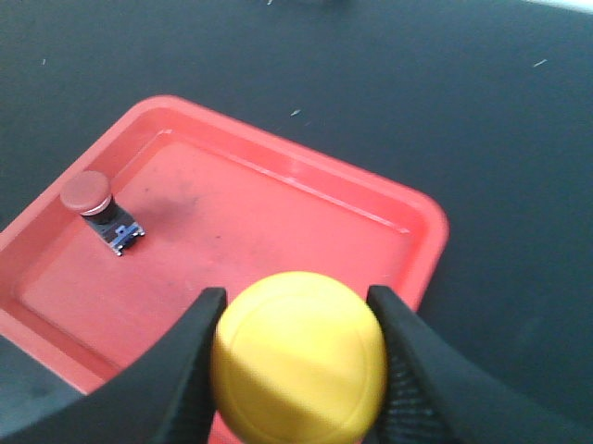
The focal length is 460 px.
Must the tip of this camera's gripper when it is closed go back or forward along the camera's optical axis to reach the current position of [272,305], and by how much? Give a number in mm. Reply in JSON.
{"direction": "back", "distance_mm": 21}

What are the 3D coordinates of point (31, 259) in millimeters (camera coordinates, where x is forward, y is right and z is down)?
(409, -235, 46)

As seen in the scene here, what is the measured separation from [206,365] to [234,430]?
1.4 cm

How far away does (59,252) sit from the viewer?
1.364ft

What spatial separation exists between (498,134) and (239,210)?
27.7 centimetres

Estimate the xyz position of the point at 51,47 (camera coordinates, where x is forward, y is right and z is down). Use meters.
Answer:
(0.599, -0.318, -0.210)

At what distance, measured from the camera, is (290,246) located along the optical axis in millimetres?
407

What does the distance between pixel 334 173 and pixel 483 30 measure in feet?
1.033

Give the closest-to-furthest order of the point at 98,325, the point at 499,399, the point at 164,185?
the point at 499,399 → the point at 98,325 → the point at 164,185

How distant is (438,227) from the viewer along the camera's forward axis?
1.237 feet

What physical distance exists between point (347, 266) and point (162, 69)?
1.135 feet

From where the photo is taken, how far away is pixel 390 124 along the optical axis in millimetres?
487

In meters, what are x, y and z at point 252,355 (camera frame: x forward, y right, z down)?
(0.083, -0.008, 0.027)

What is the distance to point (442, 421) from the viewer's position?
6.3 centimetres

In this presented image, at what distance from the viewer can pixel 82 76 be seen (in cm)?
56.2

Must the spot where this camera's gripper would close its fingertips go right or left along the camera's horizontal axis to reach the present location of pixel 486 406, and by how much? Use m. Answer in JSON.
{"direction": "right", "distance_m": 0.028}

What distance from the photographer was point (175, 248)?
0.412 m

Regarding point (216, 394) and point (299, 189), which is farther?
point (299, 189)

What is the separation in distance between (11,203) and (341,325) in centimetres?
46.4

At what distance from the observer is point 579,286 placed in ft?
1.232

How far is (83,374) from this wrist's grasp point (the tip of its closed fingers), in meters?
0.266

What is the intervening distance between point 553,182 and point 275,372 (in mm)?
438

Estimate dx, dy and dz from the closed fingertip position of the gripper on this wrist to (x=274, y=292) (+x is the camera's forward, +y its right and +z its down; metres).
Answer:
(-0.023, -0.004, -0.012)

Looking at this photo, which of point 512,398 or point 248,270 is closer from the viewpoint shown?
point 512,398

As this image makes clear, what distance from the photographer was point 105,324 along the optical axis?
37.4 cm

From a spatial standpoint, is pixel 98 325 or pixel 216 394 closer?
pixel 216 394

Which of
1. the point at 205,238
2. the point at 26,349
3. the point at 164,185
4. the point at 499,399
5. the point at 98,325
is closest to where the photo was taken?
the point at 499,399
